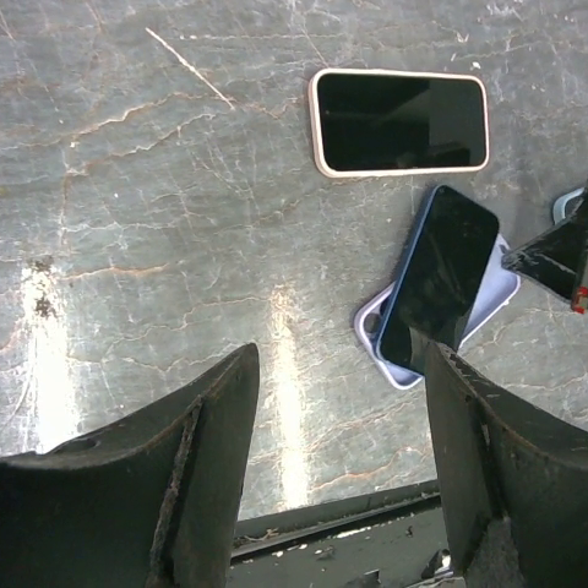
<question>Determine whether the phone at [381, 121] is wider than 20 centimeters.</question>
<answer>Nope</answer>
